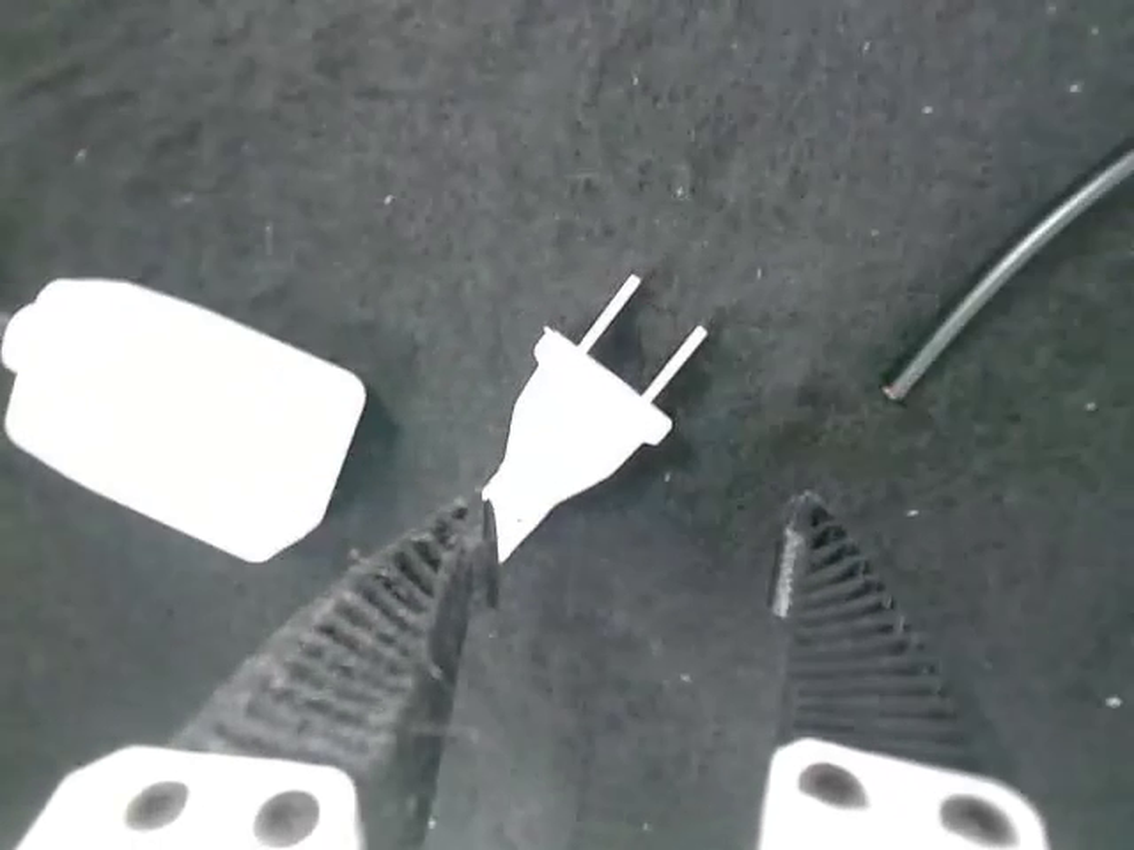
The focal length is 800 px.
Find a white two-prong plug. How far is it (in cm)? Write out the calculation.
Pixel: (578, 427)
Opposite edges: (533, 354), (619, 467)
Size in pixels = √((619 − 533)² + (467 − 354)²) = 142 px
True size ≈ 2.3 cm
Distance from the camera = focal length × true size ÷ size in pixels = 800 × 2.3 ÷ 142 = 13.0 cm
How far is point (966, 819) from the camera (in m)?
0.07
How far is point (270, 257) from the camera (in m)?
0.14
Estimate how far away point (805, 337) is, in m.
0.13
